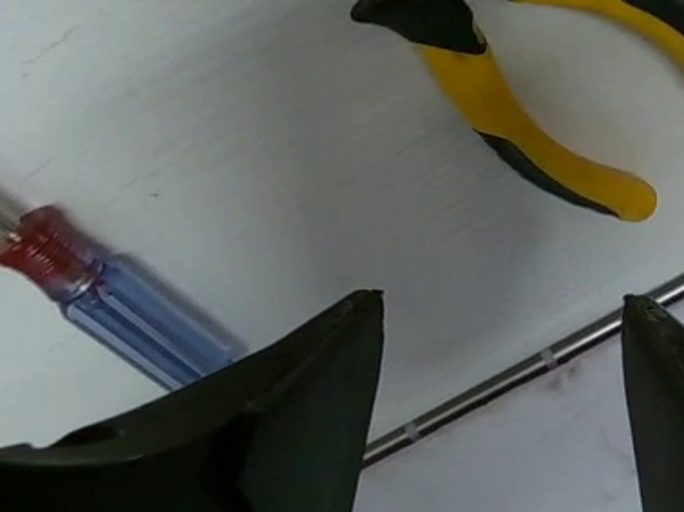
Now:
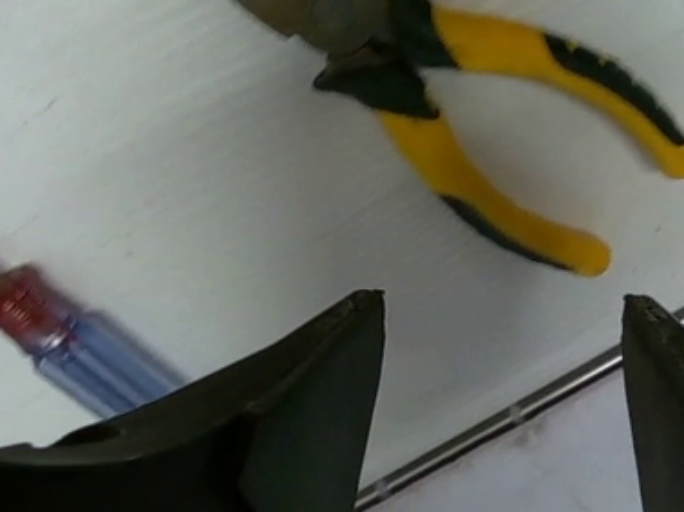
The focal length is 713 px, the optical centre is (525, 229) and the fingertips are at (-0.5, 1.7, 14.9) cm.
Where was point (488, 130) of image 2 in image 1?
[534, 65]
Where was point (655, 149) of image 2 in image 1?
out of view
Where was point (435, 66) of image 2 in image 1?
out of view
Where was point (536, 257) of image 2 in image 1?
[579, 201]
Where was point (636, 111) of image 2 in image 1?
out of view
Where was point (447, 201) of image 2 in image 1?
[489, 141]
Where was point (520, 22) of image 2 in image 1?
out of view
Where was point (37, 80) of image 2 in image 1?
[52, 6]
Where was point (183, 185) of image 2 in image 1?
[212, 121]
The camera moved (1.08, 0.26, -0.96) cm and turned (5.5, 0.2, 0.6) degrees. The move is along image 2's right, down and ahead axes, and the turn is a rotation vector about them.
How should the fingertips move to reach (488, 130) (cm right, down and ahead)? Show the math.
In image 1: (534, 65)
Lens distortion: small
With the camera's turn undone = (534, 65) rotated by (-5.5, -0.2, -0.6) degrees = (530, 136)
Parallax in x = 530 - 488 = 42 px
Pixels from centre = 530 - 525 = 5 px
Depth = (focal length * move right - pixels from centre * move ahead) / parallax = (713 * 1.08 - 5 * (-0.96)) / 42 = (770.04 - (-4.8)) / 42 = 774.84 / 42 = 18.4 cm
Right of the camera = (x - centre x) * depth / focal length = (488 - 525) * 18.4 / 713 = -1.0 cm
Down from the camera = (y - centre y) * depth / focal length = (130 - 229) * 18.4 / 713 = -2.6 cm
Offset = (right, down, depth) - fingertips = (-1.0, -2.6, 18.4) - (-0.5, 1.7, 14.9) = (-0.5, -4.3, 3.5) cm
Between the fingers? no
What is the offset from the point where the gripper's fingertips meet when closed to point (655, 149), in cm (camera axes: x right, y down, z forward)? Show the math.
In image 1: out of view, so can't triangulate
Depth ~ 18.9 cm
Right of the camera = (x - centre x) * depth / focal length = (655 - 525) * 18.9 / 713 = 3.4 cm
Down from the camera = (y - centre y) * depth / focal length = (149 - 229) * 18.9 / 713 = -2.1 cm
Offset = (right, down, depth) - fingertips = (3.4, -2.1, 18.9) - (-0.5, 1.7, 14.9) = (3.9, -3.8, 4.0) cm
Between the fingers? no
